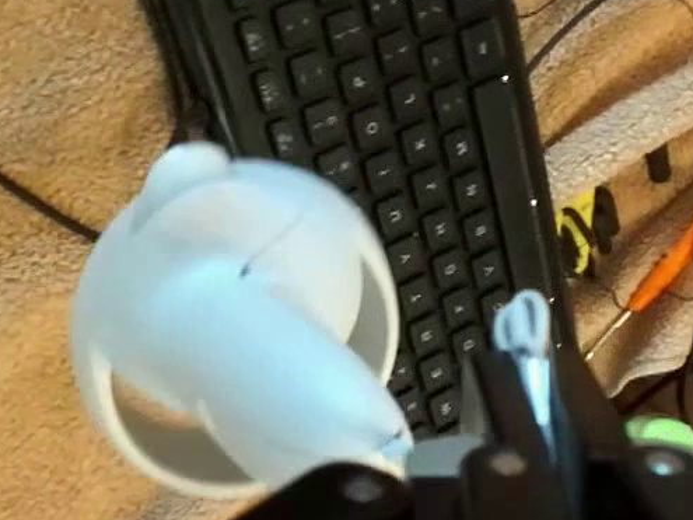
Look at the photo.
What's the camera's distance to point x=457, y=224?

43.8 centimeters

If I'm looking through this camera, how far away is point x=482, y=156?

43.4 centimeters

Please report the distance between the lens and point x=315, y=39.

38.4 centimeters

